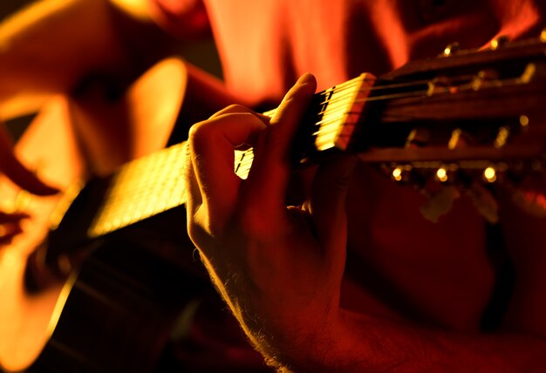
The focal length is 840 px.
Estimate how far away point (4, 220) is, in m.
0.822
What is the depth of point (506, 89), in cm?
41.0
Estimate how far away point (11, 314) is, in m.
0.823
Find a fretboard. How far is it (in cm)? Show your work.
Position in the image: (167, 166)
Edge pixels: (88, 231), (363, 103)
Size in the image = √((363 − 88)² + (231 − 103)²) = 303 px
Actual size ≈ 23.0 cm
Depth = focal length × actual size / size in the image = 840 × 23.0 / 303 = 63.8 cm
